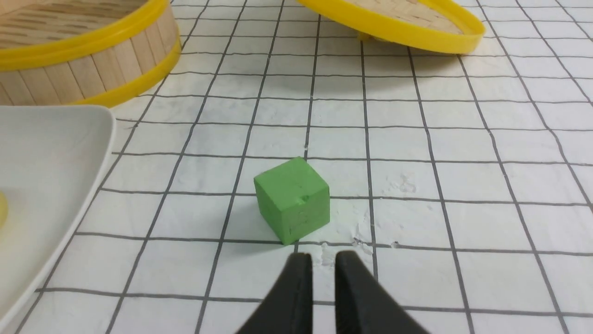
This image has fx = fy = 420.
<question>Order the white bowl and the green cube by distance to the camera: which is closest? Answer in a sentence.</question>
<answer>When the white bowl and the green cube are compared by distance to the camera, the closer is the green cube.</answer>
